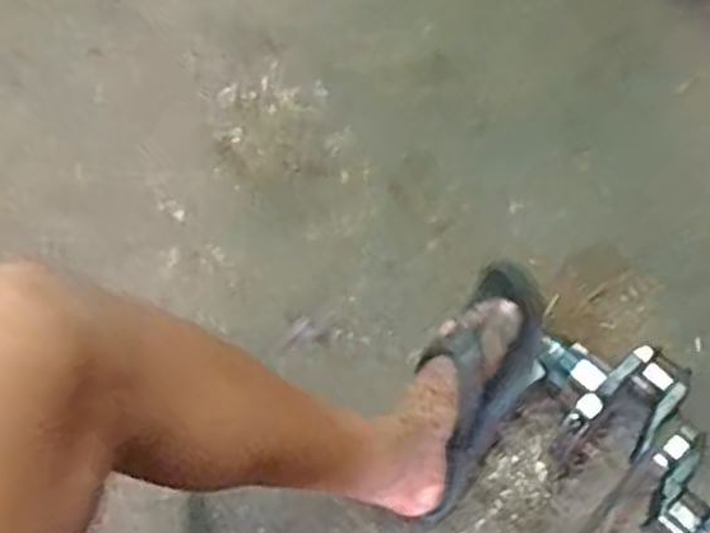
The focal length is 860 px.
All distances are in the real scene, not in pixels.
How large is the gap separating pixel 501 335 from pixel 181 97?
605 mm

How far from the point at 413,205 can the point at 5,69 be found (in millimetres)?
617

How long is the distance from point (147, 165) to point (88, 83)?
0.17m

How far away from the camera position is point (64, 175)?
117.5 cm

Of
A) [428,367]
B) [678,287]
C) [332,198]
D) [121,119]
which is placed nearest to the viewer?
[428,367]

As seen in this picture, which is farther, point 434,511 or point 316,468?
point 434,511

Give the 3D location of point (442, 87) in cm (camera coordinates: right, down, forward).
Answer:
(11.8, -23.5, 114.5)

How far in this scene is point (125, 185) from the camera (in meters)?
1.15

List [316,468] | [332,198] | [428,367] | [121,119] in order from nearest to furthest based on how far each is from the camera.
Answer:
[316,468]
[428,367]
[332,198]
[121,119]

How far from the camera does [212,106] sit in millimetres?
1184

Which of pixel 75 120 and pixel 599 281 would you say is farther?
pixel 75 120

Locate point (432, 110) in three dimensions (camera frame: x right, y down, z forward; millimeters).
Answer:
(104, -202, 1130)

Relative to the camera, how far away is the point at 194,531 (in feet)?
2.97

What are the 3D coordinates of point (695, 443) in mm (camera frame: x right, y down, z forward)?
(320, 166, 773)

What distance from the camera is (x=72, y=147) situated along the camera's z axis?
119.5cm

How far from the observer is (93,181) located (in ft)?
3.79

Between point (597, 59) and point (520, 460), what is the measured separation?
554 mm

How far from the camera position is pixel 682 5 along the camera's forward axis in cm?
114.1

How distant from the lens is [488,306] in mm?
830

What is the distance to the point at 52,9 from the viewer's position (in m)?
1.33

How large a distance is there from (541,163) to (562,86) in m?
0.13

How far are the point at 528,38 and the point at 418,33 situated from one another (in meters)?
0.15

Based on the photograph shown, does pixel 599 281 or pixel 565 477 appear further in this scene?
pixel 599 281
